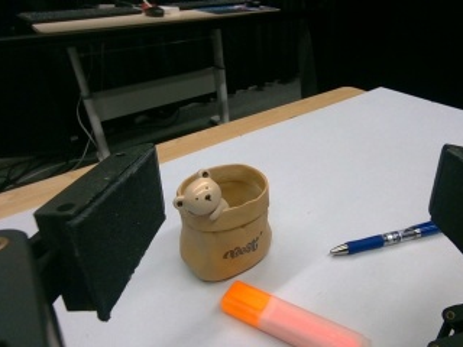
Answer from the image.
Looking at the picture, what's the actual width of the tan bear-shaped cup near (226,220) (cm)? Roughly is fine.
7 cm.
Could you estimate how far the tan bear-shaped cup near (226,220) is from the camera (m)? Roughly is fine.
0.25 m.
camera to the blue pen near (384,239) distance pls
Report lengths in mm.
311 mm.
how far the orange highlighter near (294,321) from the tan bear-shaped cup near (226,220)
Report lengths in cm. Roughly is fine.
9 cm.
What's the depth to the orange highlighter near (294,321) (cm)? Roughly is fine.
23 cm.
